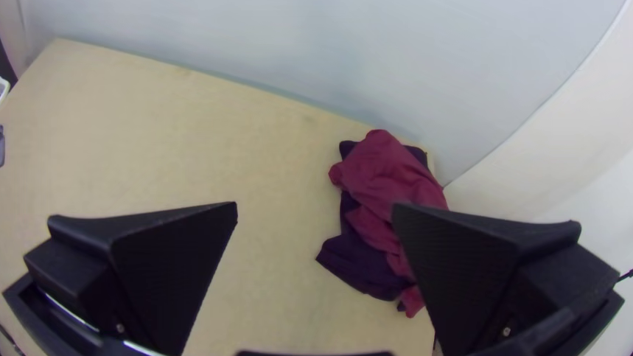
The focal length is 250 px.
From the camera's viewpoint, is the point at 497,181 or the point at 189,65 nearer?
the point at 189,65

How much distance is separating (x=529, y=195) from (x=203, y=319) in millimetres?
1336

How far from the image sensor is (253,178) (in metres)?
0.420

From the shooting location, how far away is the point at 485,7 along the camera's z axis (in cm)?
31.4

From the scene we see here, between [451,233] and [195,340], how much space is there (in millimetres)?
374

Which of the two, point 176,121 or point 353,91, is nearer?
point 176,121

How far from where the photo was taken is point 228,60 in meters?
0.509

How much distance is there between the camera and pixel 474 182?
0.848 metres

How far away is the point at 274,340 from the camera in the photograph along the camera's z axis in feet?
1.035

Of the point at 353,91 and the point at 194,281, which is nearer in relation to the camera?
the point at 194,281

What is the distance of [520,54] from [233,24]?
0.637m

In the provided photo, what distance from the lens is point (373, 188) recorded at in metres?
0.403

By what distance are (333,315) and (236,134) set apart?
0.354 meters

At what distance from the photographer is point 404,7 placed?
360 millimetres

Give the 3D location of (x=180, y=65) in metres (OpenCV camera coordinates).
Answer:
(-0.346, -0.271, 0.525)

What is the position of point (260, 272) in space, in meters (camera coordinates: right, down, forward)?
(-0.083, 0.144, 0.357)

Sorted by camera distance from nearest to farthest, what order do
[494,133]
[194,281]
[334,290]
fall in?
[194,281] < [334,290] < [494,133]

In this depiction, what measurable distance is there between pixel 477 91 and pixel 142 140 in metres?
0.729

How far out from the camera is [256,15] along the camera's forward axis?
1.337 ft

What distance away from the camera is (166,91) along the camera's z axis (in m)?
0.437

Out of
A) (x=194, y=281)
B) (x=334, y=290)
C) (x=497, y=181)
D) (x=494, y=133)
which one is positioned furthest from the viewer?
(x=497, y=181)

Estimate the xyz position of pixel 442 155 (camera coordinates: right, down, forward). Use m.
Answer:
(0.400, -0.063, 0.733)

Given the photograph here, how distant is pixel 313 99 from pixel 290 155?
0.671ft
